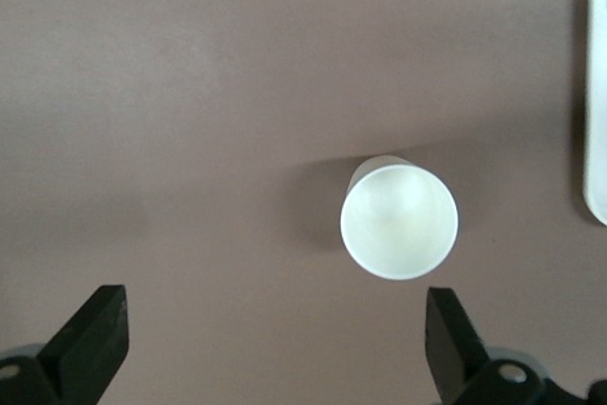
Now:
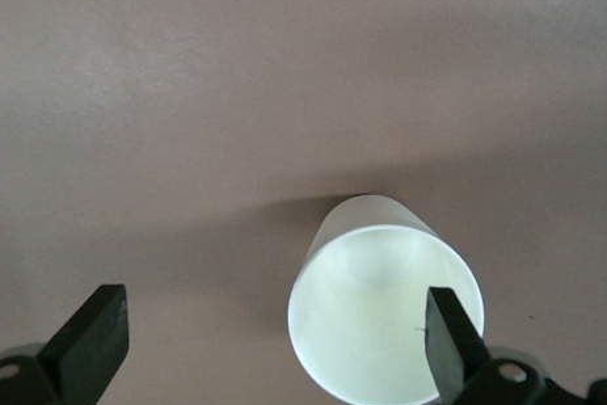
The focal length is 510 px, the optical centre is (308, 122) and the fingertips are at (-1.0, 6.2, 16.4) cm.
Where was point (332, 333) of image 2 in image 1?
[365, 242]
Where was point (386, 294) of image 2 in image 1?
[396, 222]
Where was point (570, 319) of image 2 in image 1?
[519, 241]
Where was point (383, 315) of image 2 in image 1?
[395, 234]
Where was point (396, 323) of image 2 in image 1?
[403, 239]
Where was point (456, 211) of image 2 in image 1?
[443, 165]
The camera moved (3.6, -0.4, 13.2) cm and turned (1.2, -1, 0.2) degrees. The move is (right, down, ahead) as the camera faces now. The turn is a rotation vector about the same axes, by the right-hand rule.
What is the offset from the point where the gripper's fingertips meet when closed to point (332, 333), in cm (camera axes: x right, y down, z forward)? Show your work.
Match in image 1: (365, 242)
Lens distortion: small
With the camera's turn undone = (365, 242) rotated by (-1.2, 1, -0.2) degrees = (375, 253)
Shift in y = 253 - 333 = -80 px
Pixels from centre = 253 - 122 = 131 px
Depth = (focal length × move down - pixels from centre × move ahead) / shift = (510 × (-0.4) - 131 × 13.2) / (-80) = (-204 - 1729.2) / (-80) = -1933.2 / (-80) = 24.2 cm
Right of the camera = (x - centre x) × depth / focal length = (332 - 308) × 24.2 / 510 = 1.1 cm
Down from the camera = (y - centre y) × depth / focal length = (333 - 122) × 24.2 / 510 = 10.0 cm
Offset = (right, down, depth) - fingertips = (1.1, 10.0, 24.2) - (-1.0, 6.2, 16.4) = (2.1, 3.8, 7.8) cm
Between the fingers? no
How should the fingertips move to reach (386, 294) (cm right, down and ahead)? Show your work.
Match in image 1: (396, 222)
Lens distortion: small
With the camera's turn undone = (396, 222) rotated by (-1.2, 1, -0.2) degrees = (406, 233)
Shift in y = 233 - 294 = -61 px
Pixels from centre = 233 - 122 = 111 px
Depth = (focal length × move down - pixels from centre × move ahead) / shift = (510 × (-0.4) - 111 × 13.2) / (-61) = (-204 - 1465.2) / (-61) = -1669.2 / (-61) = 27.4 cm
Right of the camera = (x - centre x) × depth / focal length = (386 - 308) × 27.4 / 510 = 4.2 cm
Down from the camera = (y - centre y) × depth / focal length = (294 - 122) × 27.4 / 510 = 9.2 cm
Offset = (right, down, depth) - fingertips = (4.2, 9.2, 27.4) - (-1.0, 6.2, 16.4) = (5.2, 3.0, 11.0) cm
Between the fingers? no
